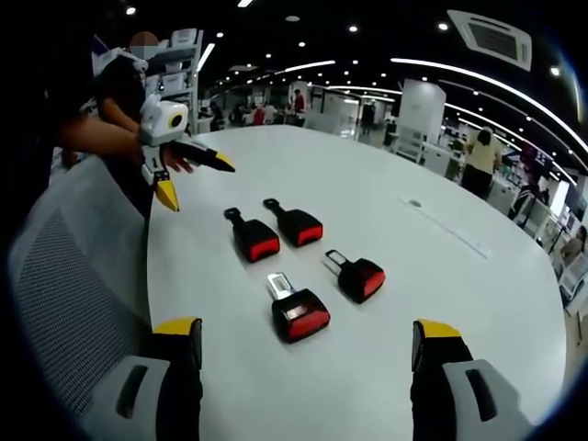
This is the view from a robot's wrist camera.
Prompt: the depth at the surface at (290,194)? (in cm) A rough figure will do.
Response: about 45 cm

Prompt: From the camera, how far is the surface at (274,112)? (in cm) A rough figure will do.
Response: about 440 cm

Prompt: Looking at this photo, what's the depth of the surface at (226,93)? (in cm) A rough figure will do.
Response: about 500 cm

